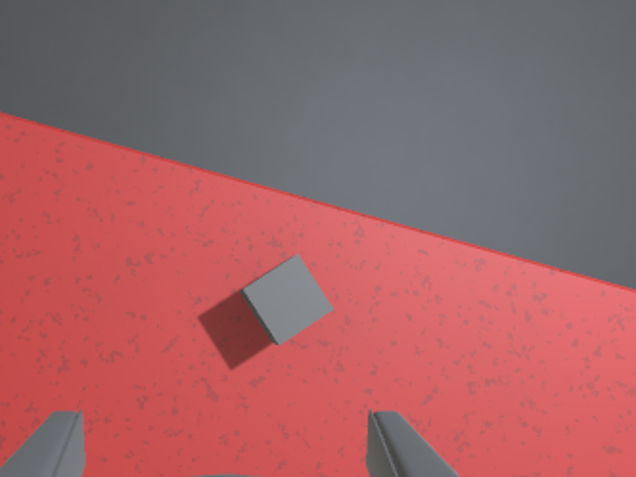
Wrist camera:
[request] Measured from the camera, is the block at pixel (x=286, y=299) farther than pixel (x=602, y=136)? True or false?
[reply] False.
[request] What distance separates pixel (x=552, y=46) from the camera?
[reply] 114.8 cm.
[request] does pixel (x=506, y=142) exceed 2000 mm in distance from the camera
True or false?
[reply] False.
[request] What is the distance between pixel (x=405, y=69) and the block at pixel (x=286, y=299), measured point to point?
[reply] 82.6 cm.
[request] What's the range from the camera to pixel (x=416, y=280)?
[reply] 38.8 cm.
